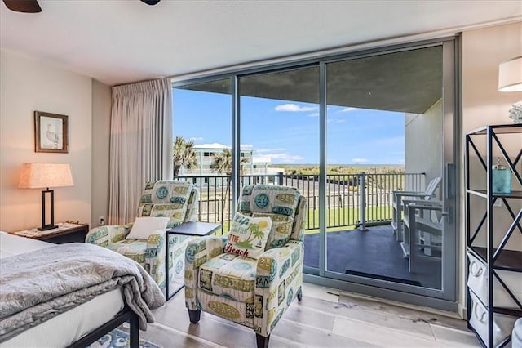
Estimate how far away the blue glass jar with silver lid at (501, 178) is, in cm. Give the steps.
Edges: (498, 157), (499, 194)
True span ≈ 25.6 cm
Span in the image = √((499 - 498)² + (194 - 157)²) = 37 px
Focal length ≈ 250 px
Distance from the camera = focal length · true span / span in the image = 250 · 25.6 / 37 = 173.0 cm
